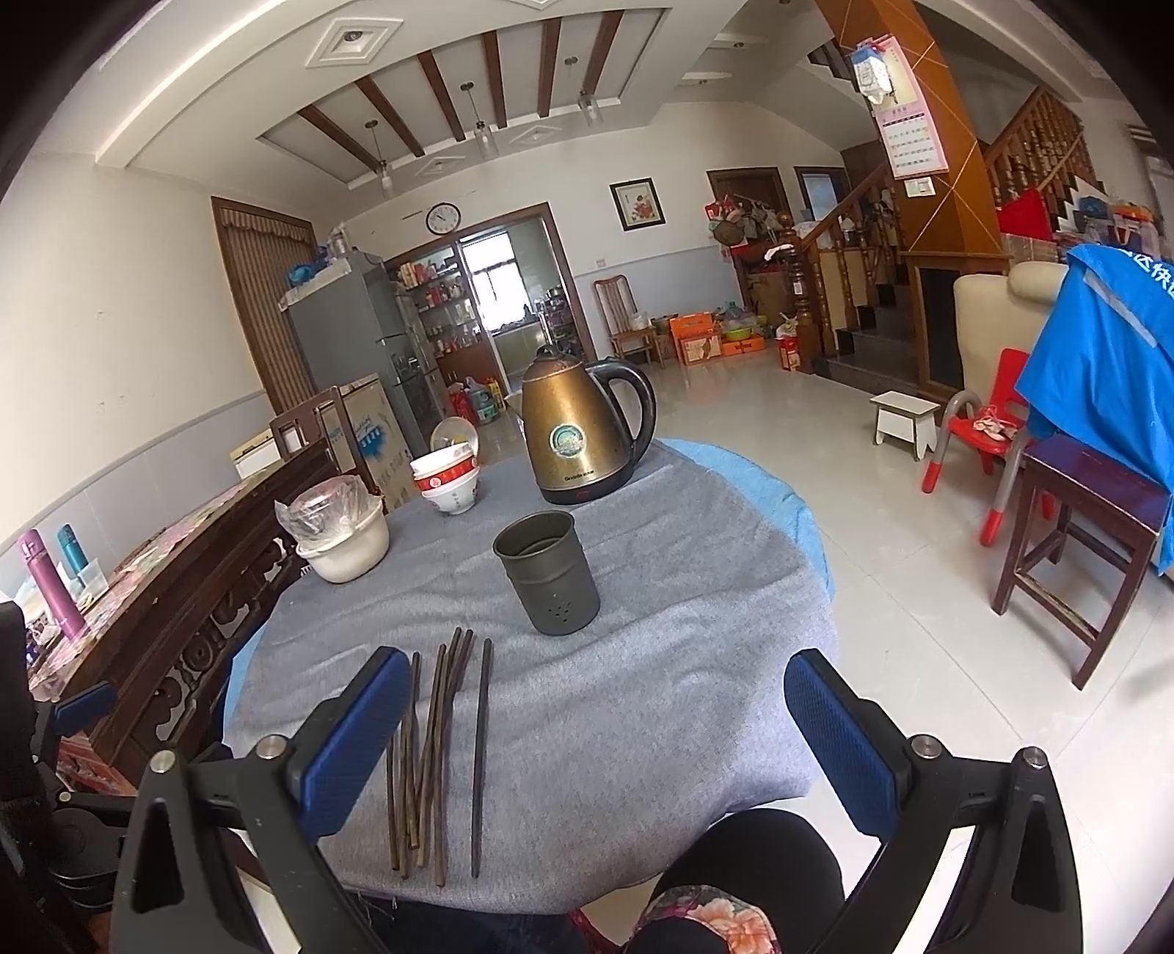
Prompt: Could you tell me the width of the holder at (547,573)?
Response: It's about 0.072m across.

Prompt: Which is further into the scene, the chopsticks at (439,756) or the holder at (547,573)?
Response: The holder lies farther out.

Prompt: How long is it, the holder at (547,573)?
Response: close to 0.125m

